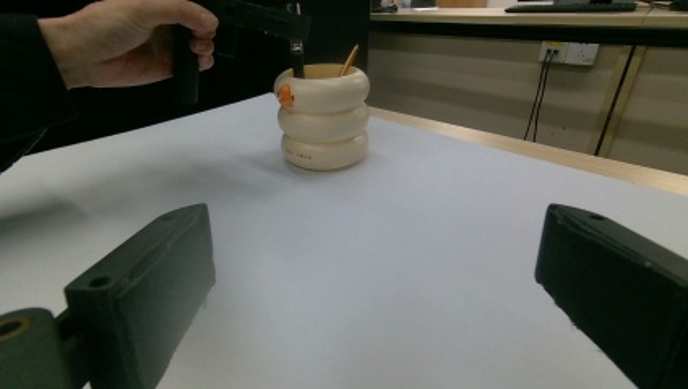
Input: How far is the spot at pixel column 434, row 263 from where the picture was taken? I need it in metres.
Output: I'd say 0.254 m.
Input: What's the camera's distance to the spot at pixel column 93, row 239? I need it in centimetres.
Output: It's about 29.5 cm away.
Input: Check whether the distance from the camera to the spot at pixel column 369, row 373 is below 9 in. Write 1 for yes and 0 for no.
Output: 1
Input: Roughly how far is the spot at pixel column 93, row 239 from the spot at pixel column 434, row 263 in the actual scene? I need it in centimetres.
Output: Somewhere around 28.0 cm.
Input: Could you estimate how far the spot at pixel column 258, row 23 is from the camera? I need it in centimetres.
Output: Roughly 31.8 cm.
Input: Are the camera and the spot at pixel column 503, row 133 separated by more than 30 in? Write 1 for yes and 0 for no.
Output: 1
